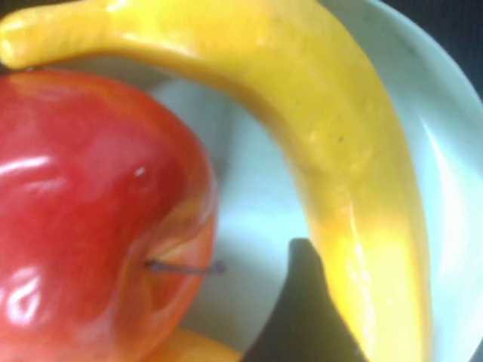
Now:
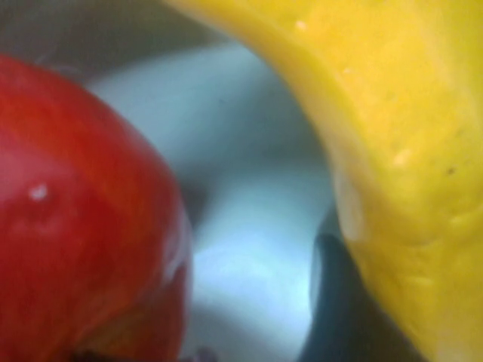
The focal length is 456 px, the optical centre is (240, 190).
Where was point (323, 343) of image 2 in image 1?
on the gripper
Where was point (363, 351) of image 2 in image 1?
on the gripper
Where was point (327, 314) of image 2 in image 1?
on the gripper
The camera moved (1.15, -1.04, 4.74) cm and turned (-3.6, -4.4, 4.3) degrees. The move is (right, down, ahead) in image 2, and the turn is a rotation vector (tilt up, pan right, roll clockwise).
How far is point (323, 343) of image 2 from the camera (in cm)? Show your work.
Match in image 1: it moves with the camera, so can't triangulate
Depth by eye ≈ 7.0 cm
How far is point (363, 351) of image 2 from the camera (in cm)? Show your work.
Match in image 1: it moves with the camera, so can't triangulate
Depth by eye ≈ 6.7 cm
